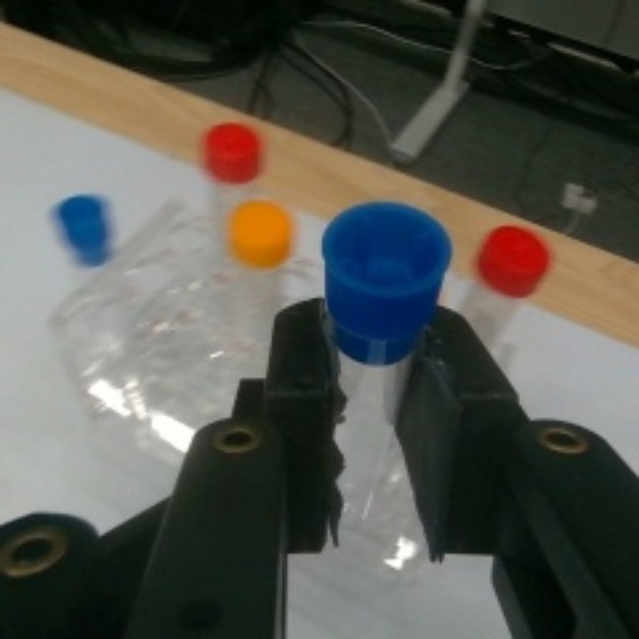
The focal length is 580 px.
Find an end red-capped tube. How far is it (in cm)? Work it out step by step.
Location: (515, 259)
Endpoints: (498, 291), (529, 229)
Size in the image = √((529 − 498)² + (291 − 229)²) = 69 px
True size ≈ 2.1 cm
Distance from the camera = focal length × true size ÷ size in the image = 580 × 2.1 ÷ 69 = 17.7 cm
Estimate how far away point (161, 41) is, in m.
1.580
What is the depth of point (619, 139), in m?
1.597
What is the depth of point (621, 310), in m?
0.366
